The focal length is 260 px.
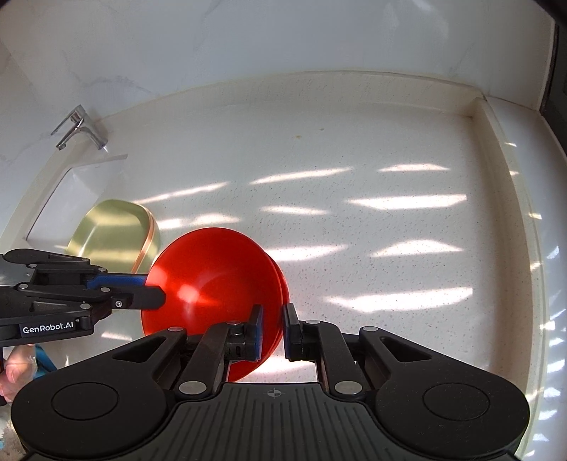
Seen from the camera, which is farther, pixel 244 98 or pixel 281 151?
pixel 244 98

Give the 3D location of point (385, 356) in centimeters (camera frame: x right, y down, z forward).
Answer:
(3.0, 3.1, 6.7)

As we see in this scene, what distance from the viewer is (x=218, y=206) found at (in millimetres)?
322

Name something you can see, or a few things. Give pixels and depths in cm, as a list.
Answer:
- sink (67, 199): 60.9 cm
- counter (354, 160): 30.2 cm
- green dish (110, 231): 32.4 cm
- tap (80, 128): 48.6 cm

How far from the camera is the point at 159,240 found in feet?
1.016

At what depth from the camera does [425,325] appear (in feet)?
0.628

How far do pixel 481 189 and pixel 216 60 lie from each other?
0.460m

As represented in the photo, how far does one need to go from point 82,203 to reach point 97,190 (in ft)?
0.568

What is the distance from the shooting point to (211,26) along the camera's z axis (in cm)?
30.9

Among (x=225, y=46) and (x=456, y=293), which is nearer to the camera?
(x=456, y=293)

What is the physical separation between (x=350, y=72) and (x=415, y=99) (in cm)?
11.0

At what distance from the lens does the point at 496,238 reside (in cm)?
20.4

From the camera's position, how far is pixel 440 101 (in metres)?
0.304

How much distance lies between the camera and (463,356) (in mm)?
167

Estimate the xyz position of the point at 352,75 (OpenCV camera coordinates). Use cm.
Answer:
(11.2, -26.5, 33.1)

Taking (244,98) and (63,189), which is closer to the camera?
(244,98)

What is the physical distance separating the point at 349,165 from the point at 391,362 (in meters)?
0.276

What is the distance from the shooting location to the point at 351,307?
0.219 metres
